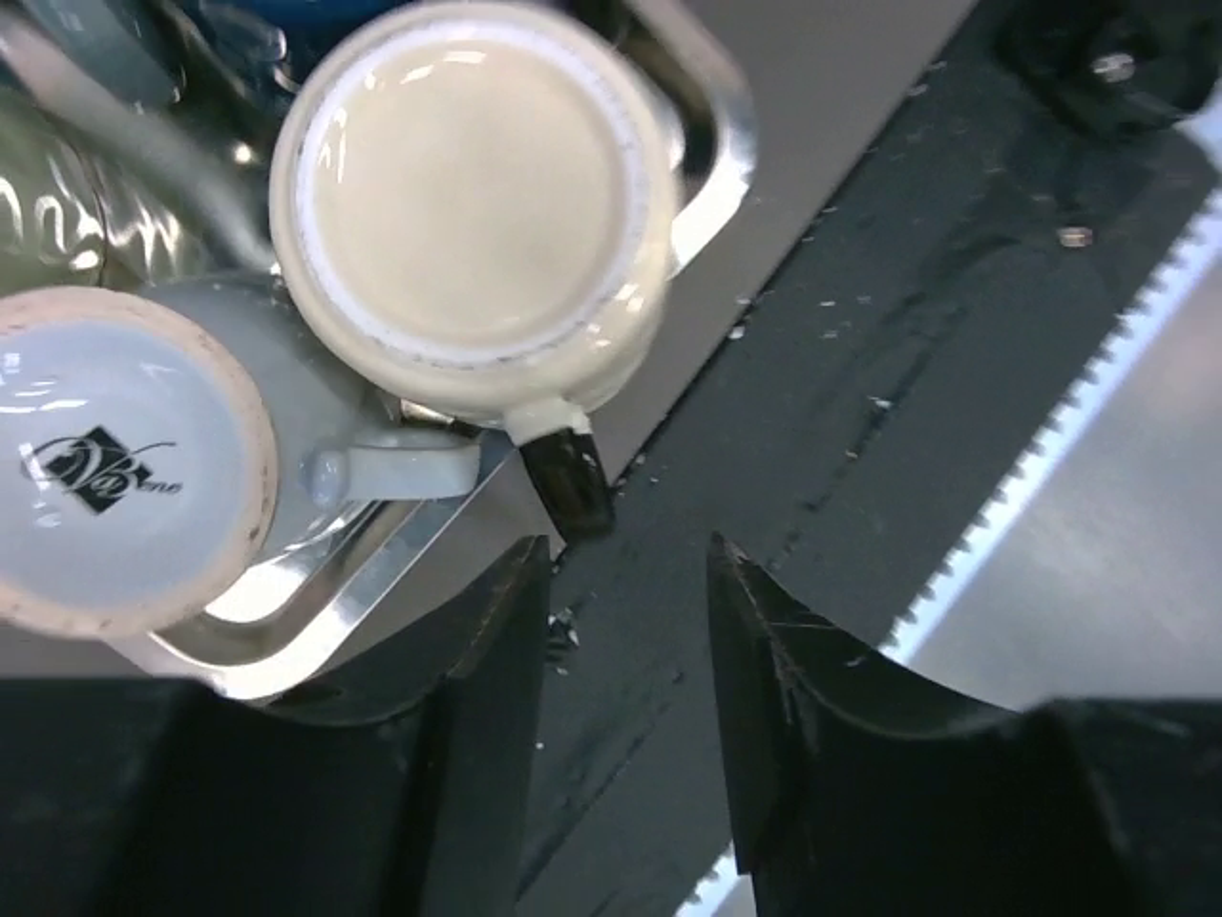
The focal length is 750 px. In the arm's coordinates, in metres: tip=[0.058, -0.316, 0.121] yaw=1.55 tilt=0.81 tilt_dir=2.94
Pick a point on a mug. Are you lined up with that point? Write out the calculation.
Mug: pixel (478, 190)
Going straight down, the gripper lands at: (604, 531)
Error right in the image ≈ -0.027 m
Error up in the image ≈ 0.071 m
Image right, in the arm's axes = (cos(yaw), sin(yaw)) = (cos(1.55), sin(1.55)) = (0.021, 1.000)
Image up, in the arm's axes = (-sin(yaw), cos(yaw)) = (-1.000, 0.021)
Move = error right × image right + error up × image up = -0.027 × (0.021, 1.000) + 0.071 × (-1.000, 0.021) = (-0.072, -0.026) m
Goal = tip + move = (0.058, -0.316) + (-0.072, -0.026) = (-0.014, -0.342) m
Distance to move = √((-0.072)² + (-0.026)²) = 0.077 m
Lined up (within 0.02 m)? 0.077 ≥ 0.02, so no
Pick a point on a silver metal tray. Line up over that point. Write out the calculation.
Silver metal tray: pixel (291, 612)
Going straight down, the gripper lands at: (604, 531)
Error right in the image ≈ -0.090 m
Error up in the image ≈ -0.037 m
Image right, in the arm's axes = (cos(yaw), sin(yaw)) = (cos(1.55), sin(1.55)) = (0.021, 1.000)
Image up, in the arm's axes = (-sin(yaw), cos(yaw)) = (-1.000, 0.021)
Move = error right × image right + error up × image up = -0.090 × (0.021, 1.000) + (-0.037) × (-1.000, 0.021) = (0.035, -0.091) m
Goal = tip + move = (0.058, -0.316) + (0.035, -0.091) = (0.093, -0.407) m
Distance to move = √(0.035² + (-0.091)²) = 0.097 m
Lined up before the move (within 0.02 m)? 0.097 ≥ 0.02, so no
